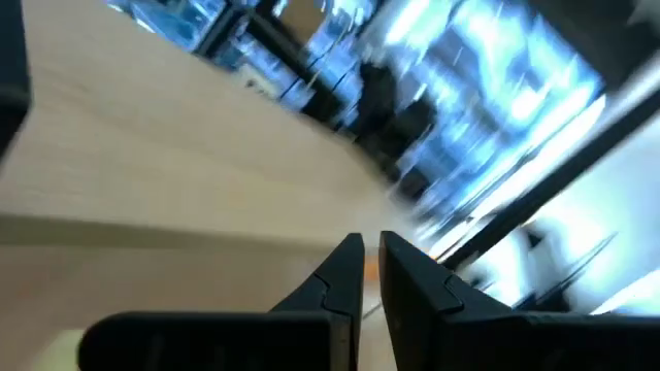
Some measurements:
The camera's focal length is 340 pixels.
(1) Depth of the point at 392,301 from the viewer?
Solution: 7.9 centimetres
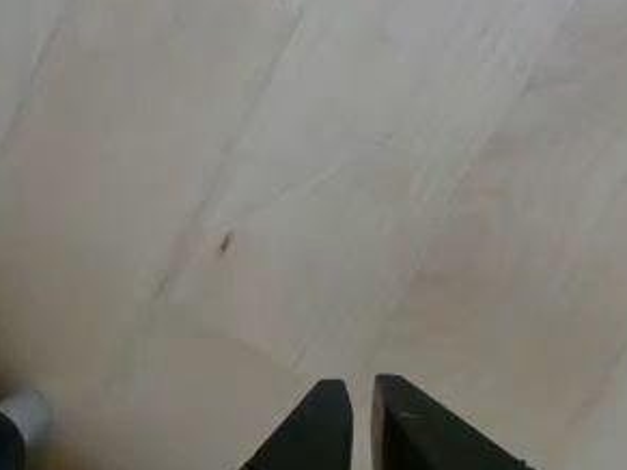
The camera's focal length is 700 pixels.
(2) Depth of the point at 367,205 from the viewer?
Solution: 15.0 centimetres
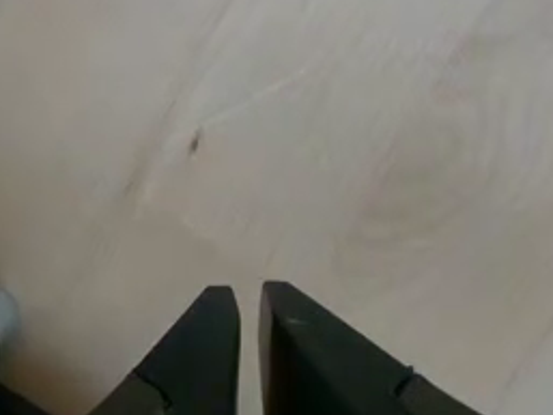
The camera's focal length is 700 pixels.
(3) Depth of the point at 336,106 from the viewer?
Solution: 15.0 centimetres
